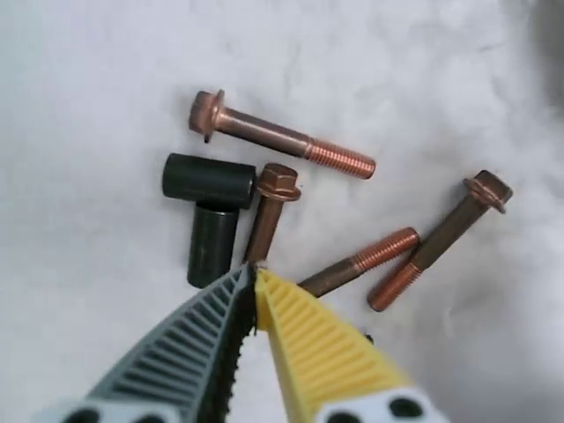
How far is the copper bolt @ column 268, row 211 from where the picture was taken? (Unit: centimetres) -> 16.1 centimetres
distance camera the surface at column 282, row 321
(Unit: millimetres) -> 102 millimetres
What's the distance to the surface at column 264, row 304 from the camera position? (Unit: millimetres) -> 111 millimetres
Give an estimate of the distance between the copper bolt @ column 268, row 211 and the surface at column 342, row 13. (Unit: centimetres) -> 8.2 centimetres
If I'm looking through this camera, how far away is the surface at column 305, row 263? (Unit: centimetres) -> 17.7 centimetres
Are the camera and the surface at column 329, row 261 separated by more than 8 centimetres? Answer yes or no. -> Yes
